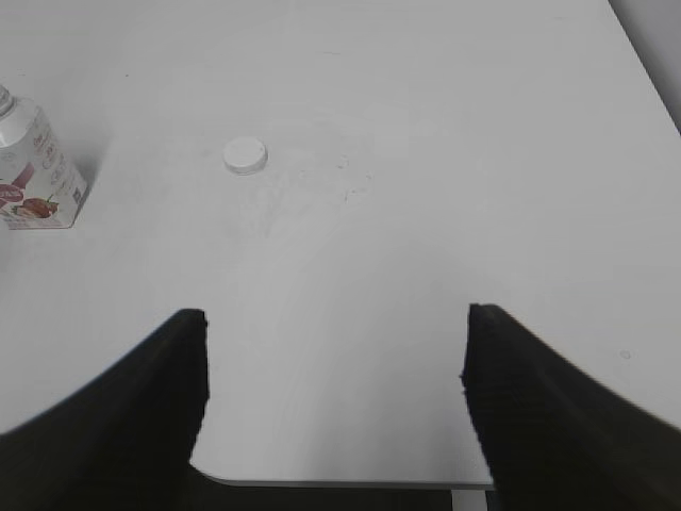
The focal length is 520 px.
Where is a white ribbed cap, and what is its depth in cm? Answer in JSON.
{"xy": [5, 98], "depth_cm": 37.0}
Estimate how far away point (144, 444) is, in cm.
8.5
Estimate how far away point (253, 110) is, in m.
0.529
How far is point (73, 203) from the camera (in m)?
0.446
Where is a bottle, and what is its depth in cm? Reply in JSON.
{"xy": [44, 188], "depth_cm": 41.3}
